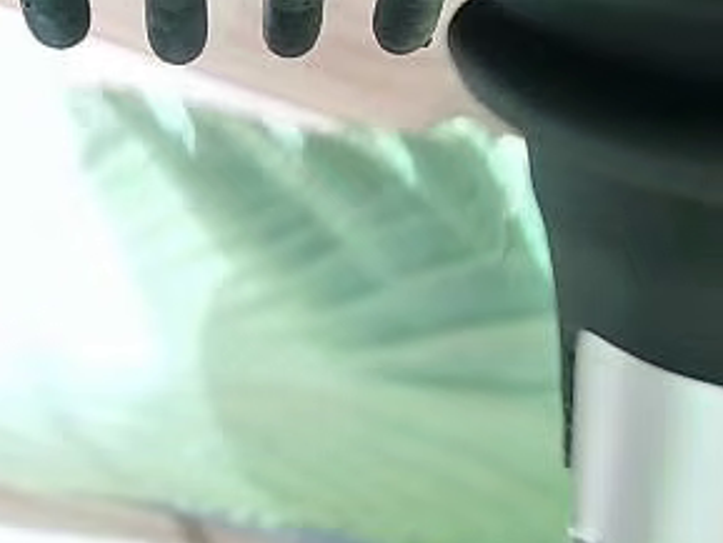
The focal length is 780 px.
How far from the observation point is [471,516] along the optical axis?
0.17 metres

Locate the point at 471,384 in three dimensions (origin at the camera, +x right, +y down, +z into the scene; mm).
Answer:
(21, 22, 160)

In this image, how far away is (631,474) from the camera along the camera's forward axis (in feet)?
0.27

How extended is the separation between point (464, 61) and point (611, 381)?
3.4 cm

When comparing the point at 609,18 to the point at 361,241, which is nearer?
the point at 609,18

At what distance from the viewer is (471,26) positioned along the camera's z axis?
70 millimetres

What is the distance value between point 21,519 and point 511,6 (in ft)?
0.50

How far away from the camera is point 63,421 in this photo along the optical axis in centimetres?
15.3

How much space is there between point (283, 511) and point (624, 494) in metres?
0.10

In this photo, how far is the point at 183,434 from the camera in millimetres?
156

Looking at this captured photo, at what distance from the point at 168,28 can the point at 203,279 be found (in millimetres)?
51

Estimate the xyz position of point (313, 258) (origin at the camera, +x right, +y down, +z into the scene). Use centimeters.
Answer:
(-1.0, -0.2, 15.5)

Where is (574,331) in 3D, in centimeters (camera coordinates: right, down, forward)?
(2.0, 0.6, 8.2)

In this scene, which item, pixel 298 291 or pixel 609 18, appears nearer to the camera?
pixel 609 18

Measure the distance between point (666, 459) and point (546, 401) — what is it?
0.268ft

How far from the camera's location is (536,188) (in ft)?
0.24

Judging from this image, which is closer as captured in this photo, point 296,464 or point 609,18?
point 609,18

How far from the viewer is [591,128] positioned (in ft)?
0.21

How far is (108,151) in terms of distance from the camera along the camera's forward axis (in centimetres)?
15.3

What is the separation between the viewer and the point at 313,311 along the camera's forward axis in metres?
0.15

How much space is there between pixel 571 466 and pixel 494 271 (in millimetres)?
69
